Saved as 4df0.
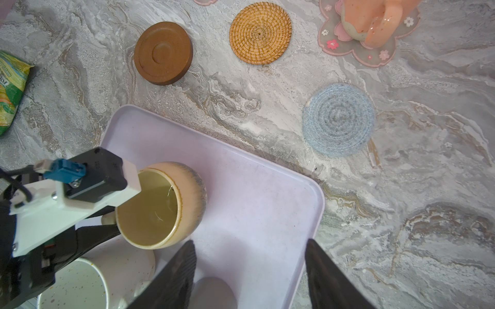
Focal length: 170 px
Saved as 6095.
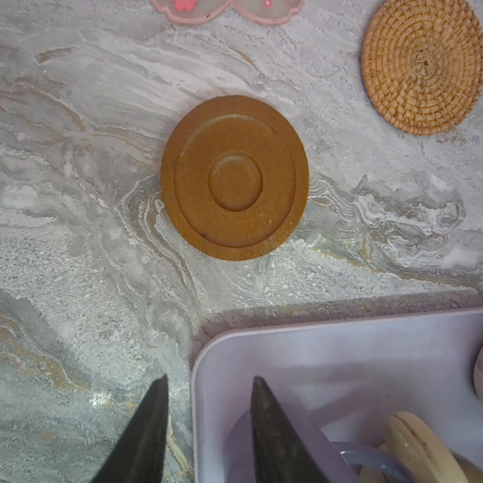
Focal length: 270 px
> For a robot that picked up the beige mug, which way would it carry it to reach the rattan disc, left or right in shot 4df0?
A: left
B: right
A
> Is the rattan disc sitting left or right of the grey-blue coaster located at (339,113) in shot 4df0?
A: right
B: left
B
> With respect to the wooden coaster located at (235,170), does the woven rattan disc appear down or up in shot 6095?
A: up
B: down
A
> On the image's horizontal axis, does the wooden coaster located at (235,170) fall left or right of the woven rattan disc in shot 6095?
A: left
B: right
A
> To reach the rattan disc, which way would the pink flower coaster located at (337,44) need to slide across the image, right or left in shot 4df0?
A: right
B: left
B
